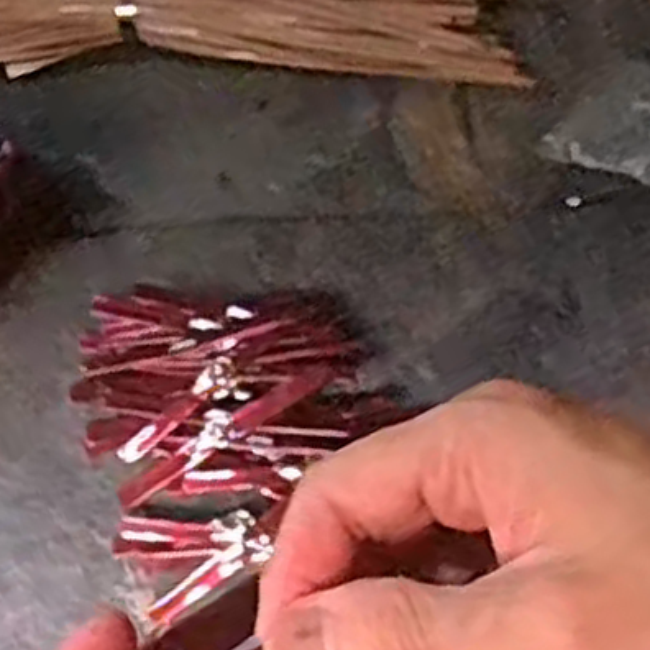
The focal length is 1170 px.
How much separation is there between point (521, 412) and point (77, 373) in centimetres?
51.1

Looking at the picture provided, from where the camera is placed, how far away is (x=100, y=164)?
805 mm

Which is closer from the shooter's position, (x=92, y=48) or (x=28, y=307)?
(x=28, y=307)

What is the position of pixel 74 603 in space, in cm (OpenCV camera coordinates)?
(-14.4, 16.1, 66.5)

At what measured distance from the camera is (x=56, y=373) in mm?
735

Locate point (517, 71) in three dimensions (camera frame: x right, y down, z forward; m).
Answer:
(0.132, -0.176, 0.836)

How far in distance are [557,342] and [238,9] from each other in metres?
0.33

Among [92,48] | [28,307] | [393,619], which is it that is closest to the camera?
[393,619]

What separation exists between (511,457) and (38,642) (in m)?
0.47

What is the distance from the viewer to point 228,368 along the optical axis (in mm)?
695

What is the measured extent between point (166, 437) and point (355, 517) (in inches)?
16.91

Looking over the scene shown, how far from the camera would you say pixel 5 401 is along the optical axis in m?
0.73

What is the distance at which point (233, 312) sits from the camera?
2.333ft

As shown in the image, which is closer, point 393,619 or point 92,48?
point 393,619

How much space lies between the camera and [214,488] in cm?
67.5

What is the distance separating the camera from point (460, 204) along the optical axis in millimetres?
778

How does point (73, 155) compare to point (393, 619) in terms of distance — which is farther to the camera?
point (73, 155)

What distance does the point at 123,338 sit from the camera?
711 millimetres

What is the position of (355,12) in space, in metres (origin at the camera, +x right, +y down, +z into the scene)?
(0.021, -0.223, 0.850)

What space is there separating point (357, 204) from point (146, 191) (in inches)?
5.65

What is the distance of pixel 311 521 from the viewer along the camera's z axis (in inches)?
10.78

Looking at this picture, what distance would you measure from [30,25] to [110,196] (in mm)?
162

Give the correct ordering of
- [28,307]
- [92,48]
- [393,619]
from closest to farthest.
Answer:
[393,619], [28,307], [92,48]
